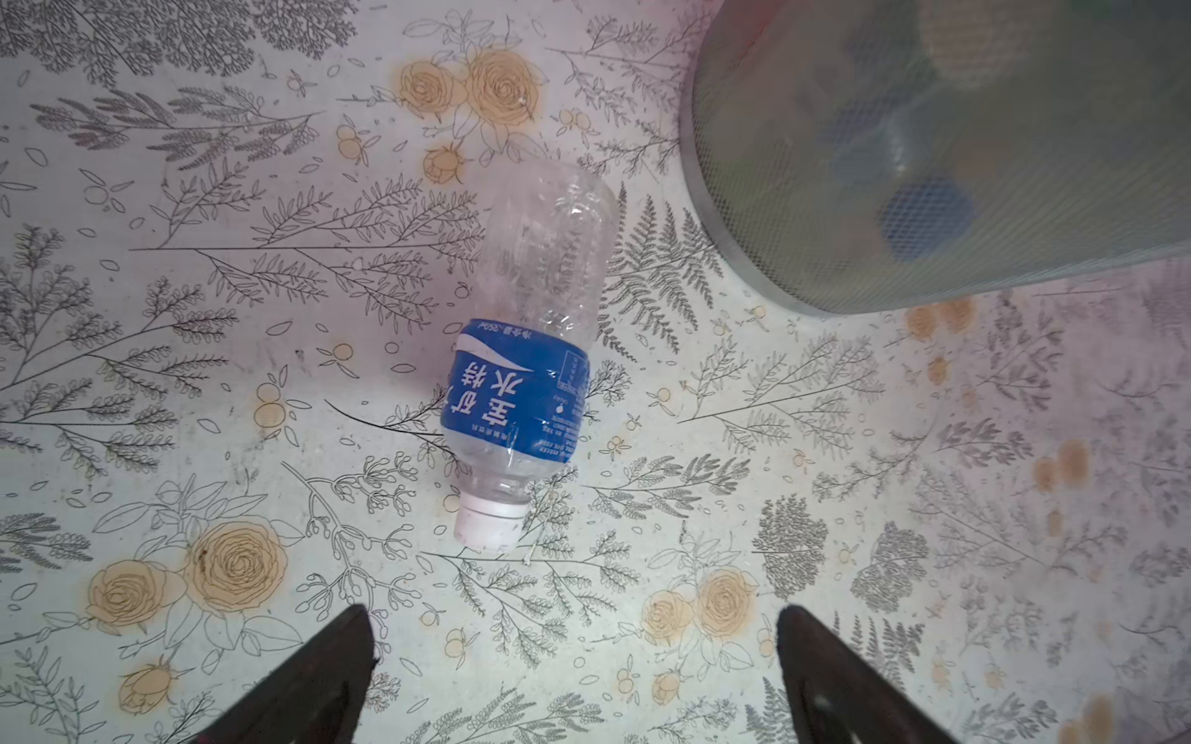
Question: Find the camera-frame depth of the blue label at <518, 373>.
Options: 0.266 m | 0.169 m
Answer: 0.169 m

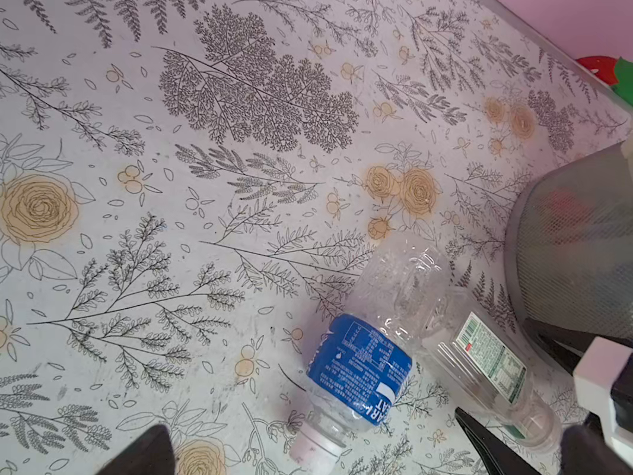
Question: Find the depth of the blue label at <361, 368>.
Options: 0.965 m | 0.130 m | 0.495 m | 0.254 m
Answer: 0.254 m

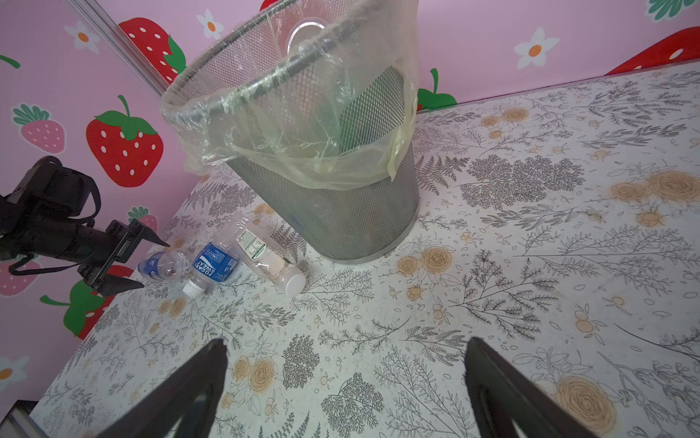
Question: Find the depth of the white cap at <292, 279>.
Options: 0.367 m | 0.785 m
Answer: 0.367 m

